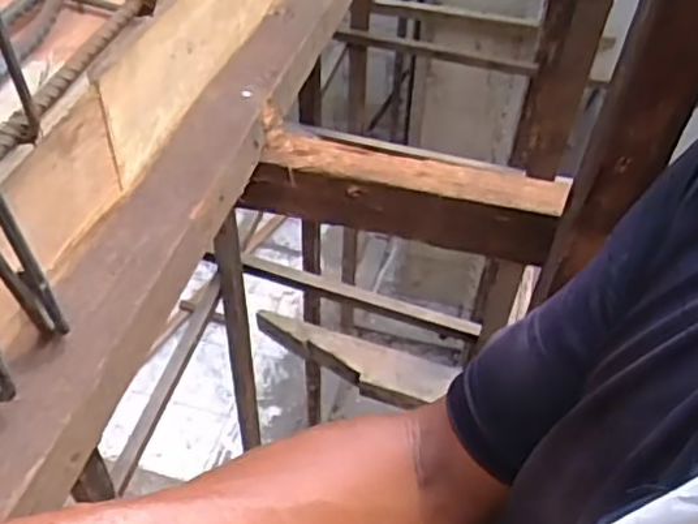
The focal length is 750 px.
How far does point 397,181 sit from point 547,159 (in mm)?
669

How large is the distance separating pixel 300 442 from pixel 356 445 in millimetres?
29

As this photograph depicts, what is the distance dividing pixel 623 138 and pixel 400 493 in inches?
11.96

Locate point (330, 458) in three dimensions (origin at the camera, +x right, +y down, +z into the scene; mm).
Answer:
(-10, 101, 384)

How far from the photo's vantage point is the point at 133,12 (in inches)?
20.99

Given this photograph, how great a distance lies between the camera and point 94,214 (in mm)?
570

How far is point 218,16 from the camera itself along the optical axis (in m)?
0.71

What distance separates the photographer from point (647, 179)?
1.797 ft

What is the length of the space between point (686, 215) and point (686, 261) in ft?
0.07

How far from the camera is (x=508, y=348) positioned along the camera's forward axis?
1.180 ft

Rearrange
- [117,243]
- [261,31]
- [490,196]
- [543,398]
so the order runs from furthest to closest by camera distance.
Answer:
[261,31]
[490,196]
[117,243]
[543,398]

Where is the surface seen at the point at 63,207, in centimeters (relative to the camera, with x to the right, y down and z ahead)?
(-20.4, -3.8, 53.2)

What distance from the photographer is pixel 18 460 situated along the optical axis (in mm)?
446

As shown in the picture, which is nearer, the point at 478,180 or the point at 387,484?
the point at 387,484

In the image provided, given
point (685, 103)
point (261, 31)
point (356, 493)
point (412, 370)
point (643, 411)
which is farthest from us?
point (412, 370)

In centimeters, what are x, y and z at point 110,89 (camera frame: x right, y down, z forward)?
(-17.5, -12.7, 54.9)

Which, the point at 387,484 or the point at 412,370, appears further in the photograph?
the point at 412,370

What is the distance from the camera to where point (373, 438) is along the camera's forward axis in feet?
1.31

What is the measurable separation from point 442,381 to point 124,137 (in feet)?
3.91

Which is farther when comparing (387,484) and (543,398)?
(387,484)

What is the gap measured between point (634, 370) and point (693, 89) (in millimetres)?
298

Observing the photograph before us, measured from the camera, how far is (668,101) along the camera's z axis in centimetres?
50.3

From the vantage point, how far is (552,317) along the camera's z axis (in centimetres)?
34.5
